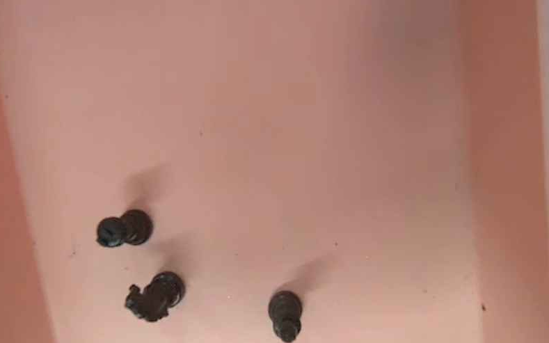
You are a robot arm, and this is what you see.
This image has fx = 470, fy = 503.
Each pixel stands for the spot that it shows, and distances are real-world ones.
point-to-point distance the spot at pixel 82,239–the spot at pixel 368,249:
0.111 m
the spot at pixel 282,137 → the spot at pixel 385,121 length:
0.037 m
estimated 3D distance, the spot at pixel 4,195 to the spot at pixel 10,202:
0.003 m
